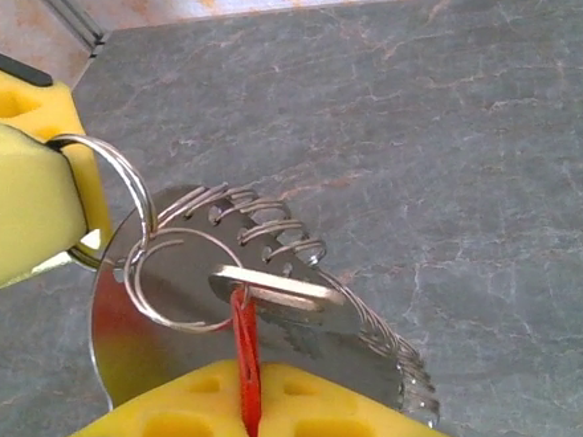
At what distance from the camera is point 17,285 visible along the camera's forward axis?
61.4cm

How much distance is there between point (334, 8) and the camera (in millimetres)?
631

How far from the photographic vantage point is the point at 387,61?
1.808ft

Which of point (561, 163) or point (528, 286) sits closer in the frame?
point (528, 286)

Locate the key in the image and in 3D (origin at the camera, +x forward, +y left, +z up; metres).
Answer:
(247,359), at (0.077, 0.007, -0.021)

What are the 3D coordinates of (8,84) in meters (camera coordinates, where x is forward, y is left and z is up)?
(0.101, 0.058, 0.028)

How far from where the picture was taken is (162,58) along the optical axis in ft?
2.405

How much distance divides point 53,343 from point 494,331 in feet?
1.421

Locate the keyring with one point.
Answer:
[142,187]

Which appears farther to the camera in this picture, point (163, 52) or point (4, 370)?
point (163, 52)

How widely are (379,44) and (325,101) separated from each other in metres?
0.090

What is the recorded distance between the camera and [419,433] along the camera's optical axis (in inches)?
2.72

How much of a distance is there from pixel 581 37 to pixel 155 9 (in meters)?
0.588

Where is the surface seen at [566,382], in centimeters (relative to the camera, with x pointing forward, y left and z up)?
(34.6, -17.6, -10.5)

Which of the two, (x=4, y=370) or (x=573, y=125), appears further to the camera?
(x=4, y=370)

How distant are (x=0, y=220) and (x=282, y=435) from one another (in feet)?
0.172

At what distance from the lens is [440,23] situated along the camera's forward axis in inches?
21.56

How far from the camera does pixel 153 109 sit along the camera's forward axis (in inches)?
26.80

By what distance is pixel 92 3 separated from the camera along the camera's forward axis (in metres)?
0.823
